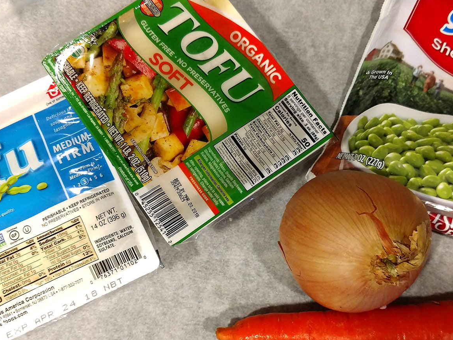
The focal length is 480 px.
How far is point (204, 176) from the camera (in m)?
0.30
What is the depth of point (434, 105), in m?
0.30
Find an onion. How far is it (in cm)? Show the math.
Location: (354, 240)
Opposite edges: (279, 233), (429, 245)
Span in pixels = √((429 − 279)² + (245 − 233)²) = 150 px
Physical span ≈ 8.0 cm
Distance = focal length × physical span ÷ span in pixels = 480 × 8.0 ÷ 150 = 25.6 cm
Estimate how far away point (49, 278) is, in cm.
30.2
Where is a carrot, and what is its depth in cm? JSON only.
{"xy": [431, 332], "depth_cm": 31.2}
